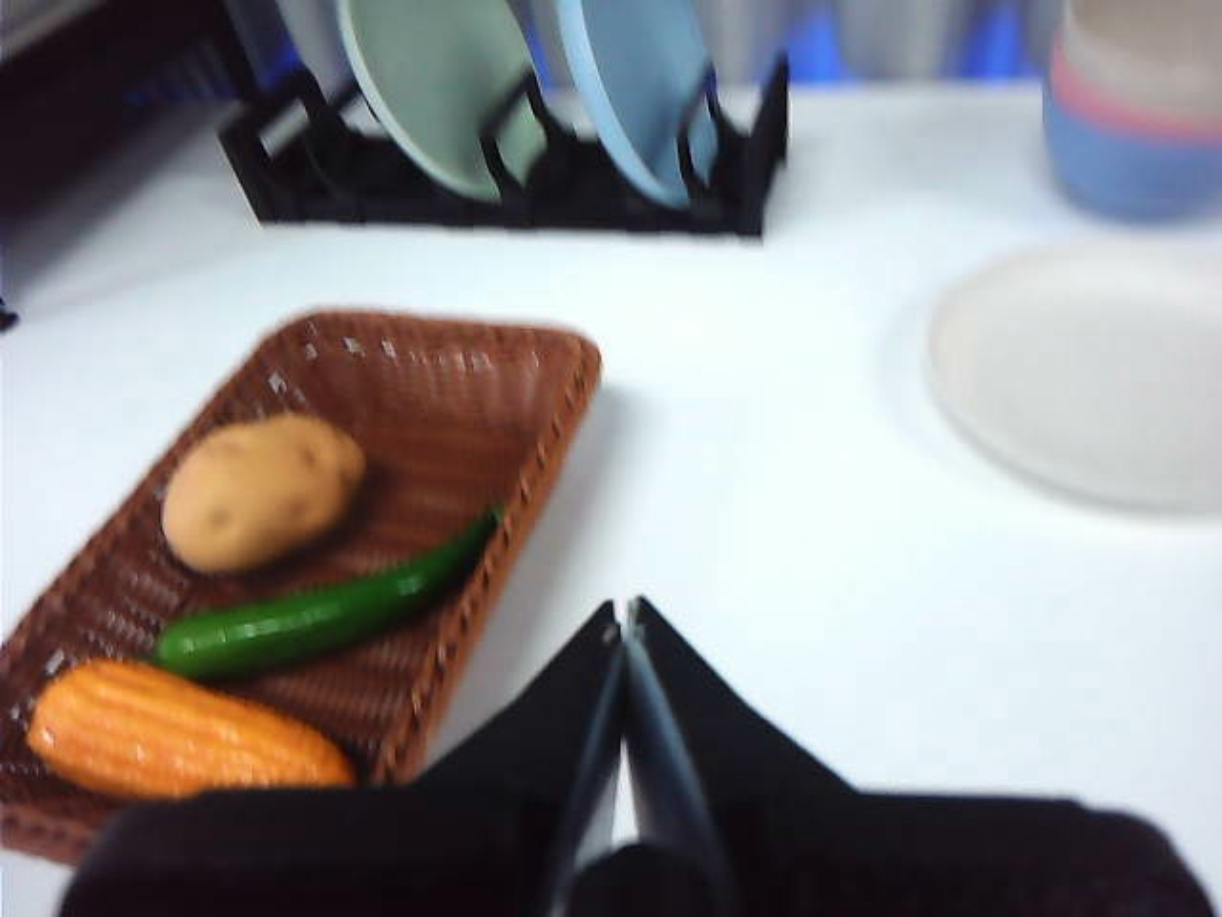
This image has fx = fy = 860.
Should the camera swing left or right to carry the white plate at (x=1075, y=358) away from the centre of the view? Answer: left
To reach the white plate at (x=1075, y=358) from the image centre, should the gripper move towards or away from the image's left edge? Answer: away from
